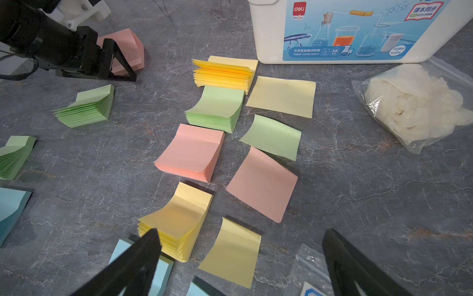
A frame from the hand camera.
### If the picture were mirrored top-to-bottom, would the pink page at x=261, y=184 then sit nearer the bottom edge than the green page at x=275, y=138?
no

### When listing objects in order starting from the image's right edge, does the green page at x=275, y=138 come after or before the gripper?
before

